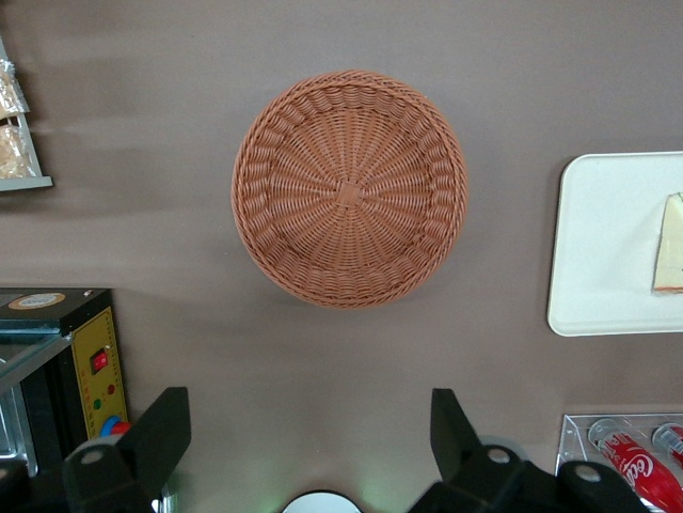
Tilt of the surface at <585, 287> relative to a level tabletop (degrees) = 0
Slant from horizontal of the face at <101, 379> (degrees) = 90
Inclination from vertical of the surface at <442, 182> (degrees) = 33
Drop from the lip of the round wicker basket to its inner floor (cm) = 5
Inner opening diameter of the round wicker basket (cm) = 27
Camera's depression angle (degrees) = 76
